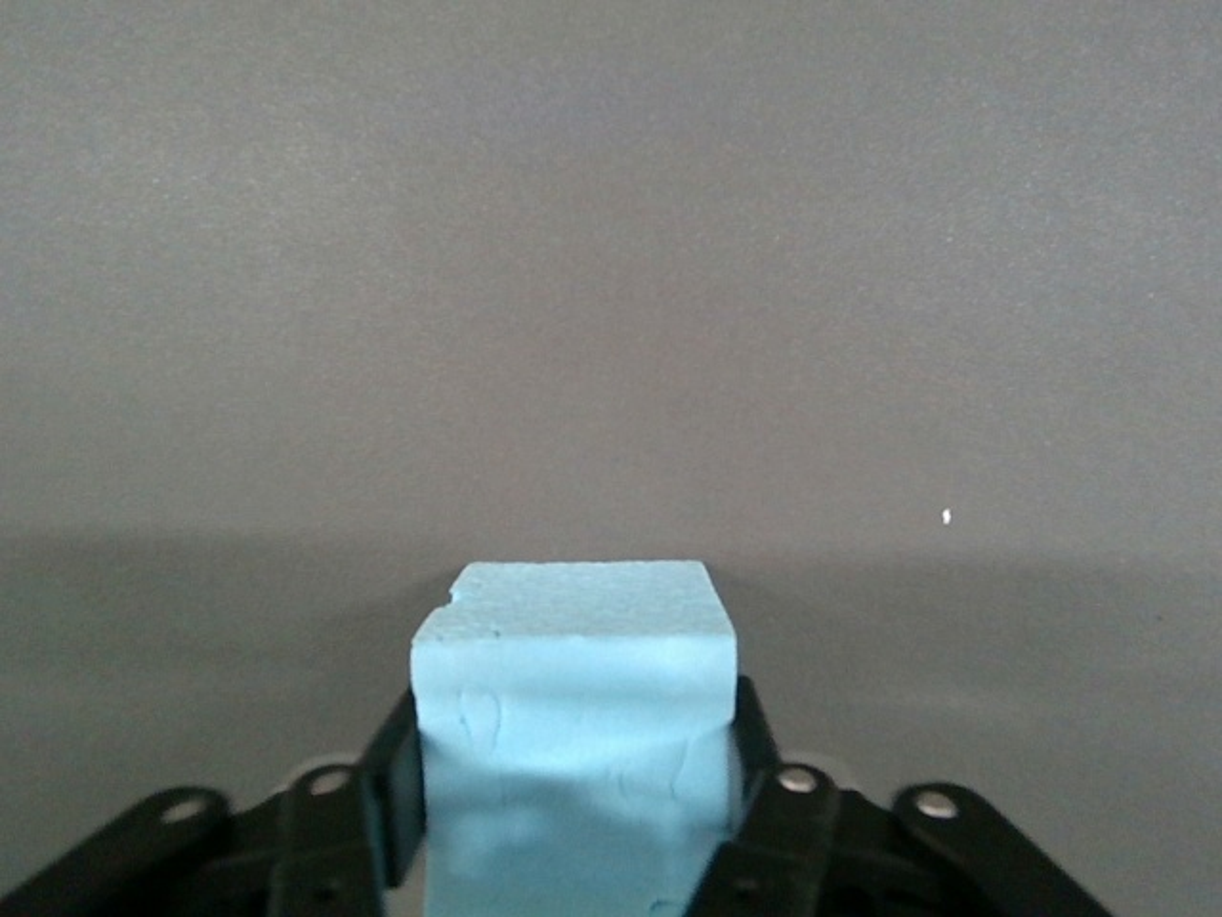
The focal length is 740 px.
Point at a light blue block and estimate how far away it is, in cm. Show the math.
Location: (575, 682)
Edges: (424, 739), (728, 739)
Apparent span = 728 - 424 = 304 px
True span ~ 5.4 cm
Depth = focal length * true span / apparent span = 740 * 5.4 / 304 = 13.1 cm
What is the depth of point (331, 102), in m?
0.17
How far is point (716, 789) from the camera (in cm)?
13.2
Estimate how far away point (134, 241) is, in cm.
17.5
